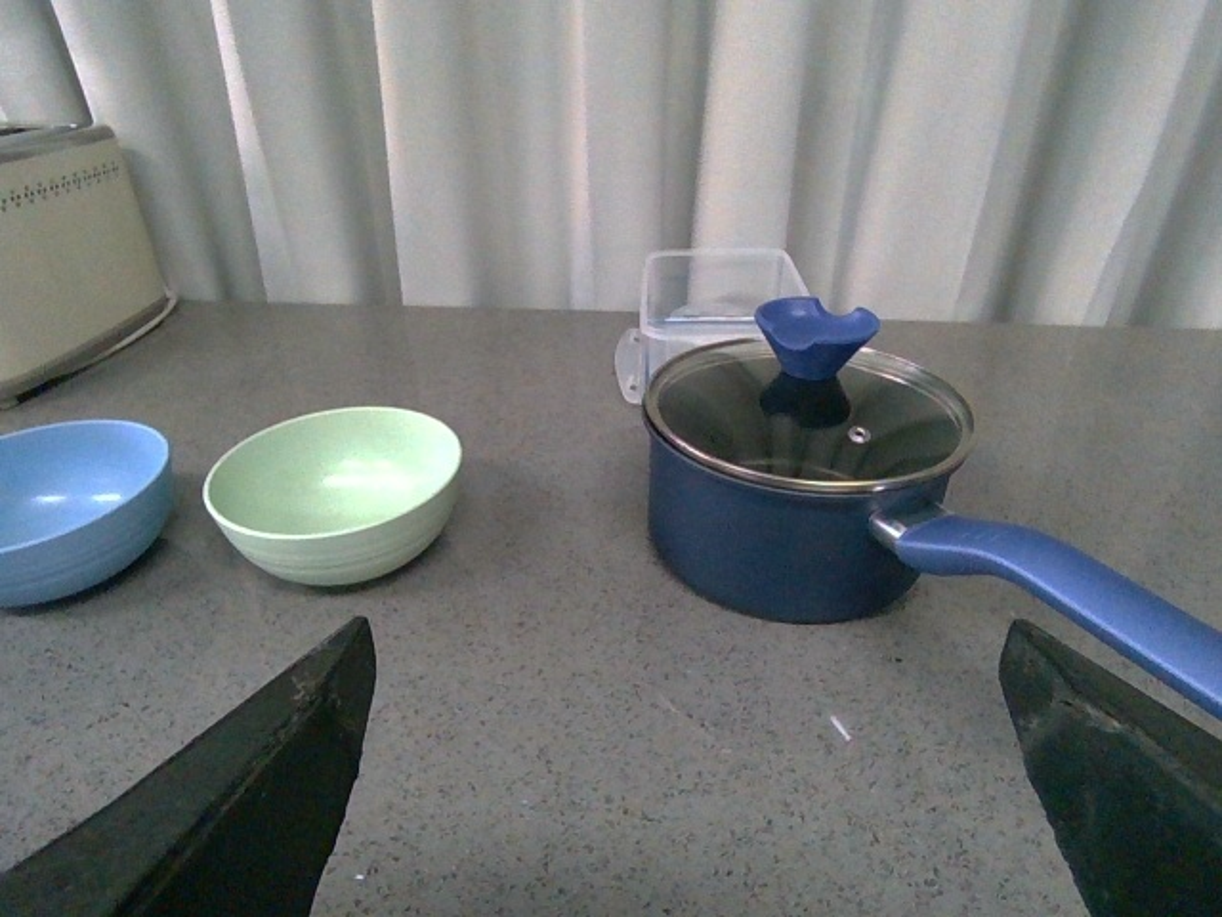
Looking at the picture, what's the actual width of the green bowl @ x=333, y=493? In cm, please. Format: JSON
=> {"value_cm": 12.6}
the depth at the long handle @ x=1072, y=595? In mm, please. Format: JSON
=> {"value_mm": 258}
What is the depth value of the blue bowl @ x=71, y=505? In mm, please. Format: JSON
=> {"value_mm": 449}
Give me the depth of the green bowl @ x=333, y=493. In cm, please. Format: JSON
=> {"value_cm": 46.0}
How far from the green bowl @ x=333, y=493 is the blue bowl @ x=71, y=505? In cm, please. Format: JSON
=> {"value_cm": 15.4}
